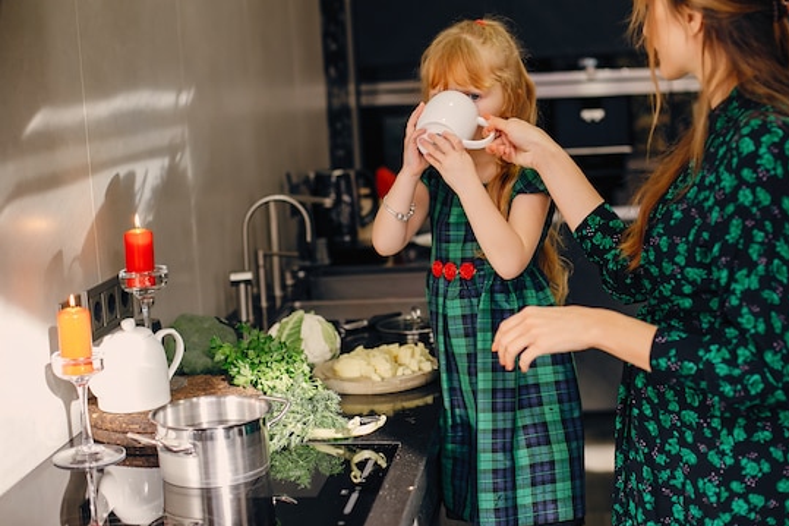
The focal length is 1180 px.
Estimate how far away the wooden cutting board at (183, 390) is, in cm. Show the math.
Edges: (92, 431), (258, 395)
Actual size ≈ 26.9 cm
Size in pixels = √((258 − 92)² + (431 − 395)²) = 170 px
Distance = focal length × actual size / size in pixels = 1180 × 26.9 / 170 = 186.7 cm
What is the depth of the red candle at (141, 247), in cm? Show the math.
Edges: (137, 214), (140, 273)
Actual size ≈ 9.8 cm
Size in pixels = √((140 − 137)² + (273 − 214)²) = 59 px
Distance = focal length × actual size / size in pixels = 1180 × 9.8 / 59 = 196.0 cm
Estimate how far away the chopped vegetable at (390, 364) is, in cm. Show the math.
Edges: (332, 366), (435, 359)
Actual size ≈ 20.0 cm
Size in pixels = √((435 − 332)² + (366 − 359)²) = 103 px
Distance = focal length × actual size / size in pixels = 1180 × 20.0 / 103 = 229.1 cm
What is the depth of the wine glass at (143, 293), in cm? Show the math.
Edges: (153, 268), (153, 329)
Actual size ≈ 10.3 cm
Size in pixels = 329 − 268 = 61 px
Distance = focal length × actual size / size in pixels = 1180 × 10.3 / 61 = 199.2 cm
